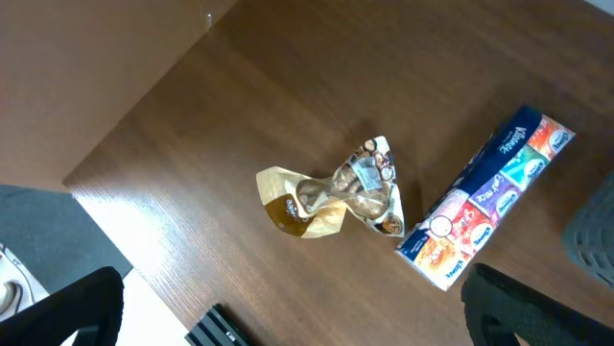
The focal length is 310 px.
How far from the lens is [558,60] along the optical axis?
0.483m

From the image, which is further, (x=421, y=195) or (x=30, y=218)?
(x=30, y=218)

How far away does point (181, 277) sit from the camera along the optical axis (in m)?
0.487

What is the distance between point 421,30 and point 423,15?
2.8 cm

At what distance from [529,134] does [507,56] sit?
0.548 feet

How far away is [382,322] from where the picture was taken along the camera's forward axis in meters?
0.437

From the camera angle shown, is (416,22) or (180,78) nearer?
(416,22)

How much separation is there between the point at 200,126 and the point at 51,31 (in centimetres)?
22.5

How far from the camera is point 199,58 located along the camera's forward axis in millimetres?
567

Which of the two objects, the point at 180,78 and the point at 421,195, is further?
the point at 180,78

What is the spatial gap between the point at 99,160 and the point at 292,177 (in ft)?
1.194

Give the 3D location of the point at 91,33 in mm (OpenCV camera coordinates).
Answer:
(-295, -191, 420)

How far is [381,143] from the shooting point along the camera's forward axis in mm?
444

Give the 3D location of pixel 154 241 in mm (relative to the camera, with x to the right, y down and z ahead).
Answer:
(-249, 111, 505)

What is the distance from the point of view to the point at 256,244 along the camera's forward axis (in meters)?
0.483

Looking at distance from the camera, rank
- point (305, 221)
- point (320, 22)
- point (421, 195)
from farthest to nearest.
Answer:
point (320, 22)
point (421, 195)
point (305, 221)

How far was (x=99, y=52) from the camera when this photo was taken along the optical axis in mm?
447

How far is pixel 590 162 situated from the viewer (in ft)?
1.462

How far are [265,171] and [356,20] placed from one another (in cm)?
32.0

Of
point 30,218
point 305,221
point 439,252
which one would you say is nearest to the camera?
point 439,252

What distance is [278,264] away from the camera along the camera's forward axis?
473 mm

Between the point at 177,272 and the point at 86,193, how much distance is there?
0.223 meters

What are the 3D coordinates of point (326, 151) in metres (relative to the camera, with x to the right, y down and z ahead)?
(0.030, -0.035, 0.499)
